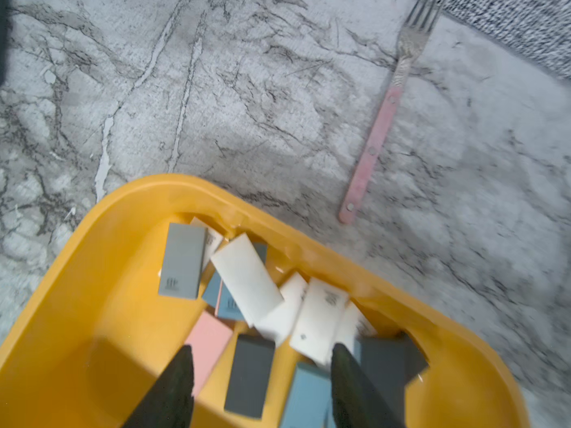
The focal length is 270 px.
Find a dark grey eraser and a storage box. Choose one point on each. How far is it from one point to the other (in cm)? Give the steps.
Dark grey eraser: pixel (249, 376), depth: about 17.2 cm
Storage box: pixel (43, 371), depth: about 15.0 cm
Gap in the image plane: about 11.2 cm
Depth gap = 17.2 - 15.0 = 2.2 cm
Straight-line distance = sqrt(gap in the image plane^2 + depth gap^2) = sqrt(11.2^2 + 2.2^2) = 11.4 cm
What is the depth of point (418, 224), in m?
0.217
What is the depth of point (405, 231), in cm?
21.5
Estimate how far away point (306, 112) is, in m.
0.232
